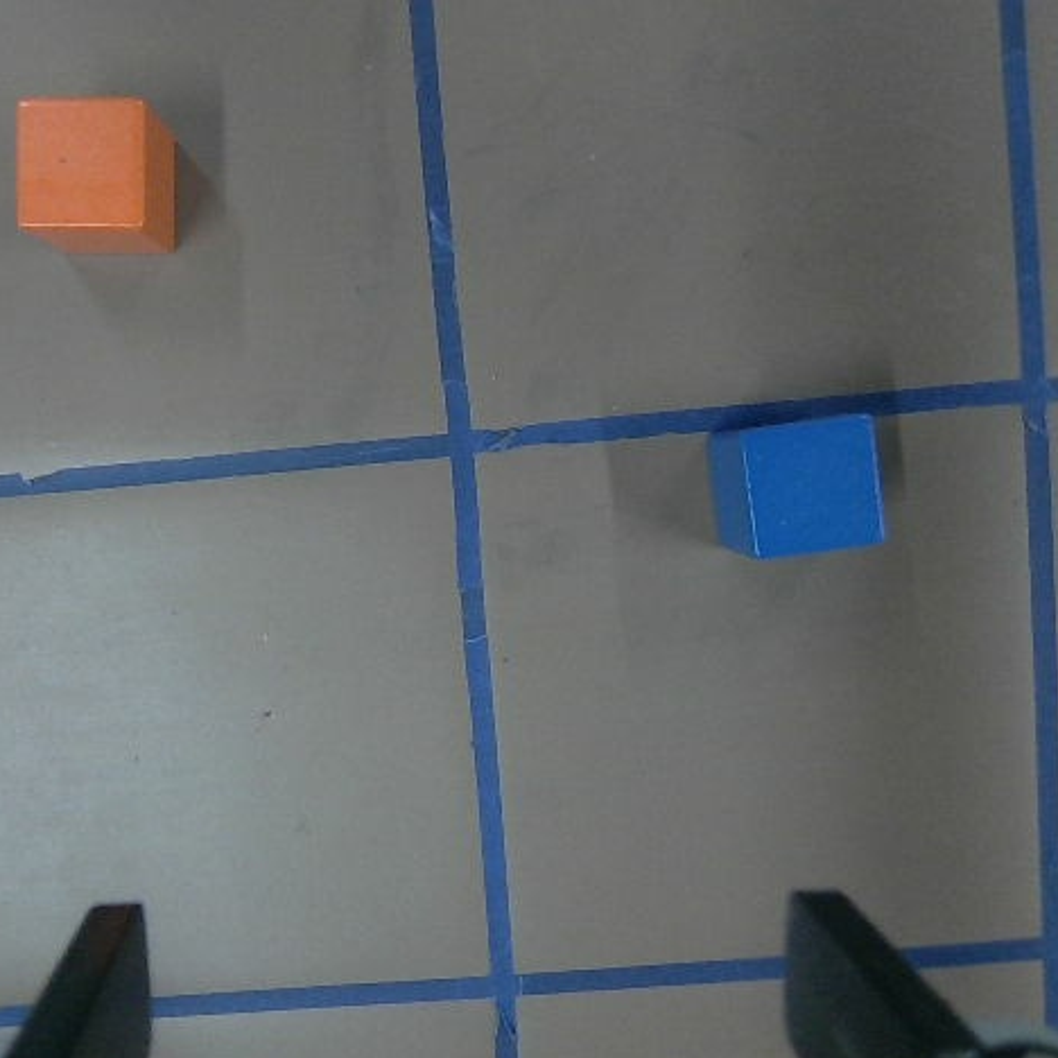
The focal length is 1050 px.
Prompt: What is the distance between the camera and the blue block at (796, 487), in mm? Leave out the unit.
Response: 393

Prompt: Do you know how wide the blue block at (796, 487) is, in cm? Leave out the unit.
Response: 6

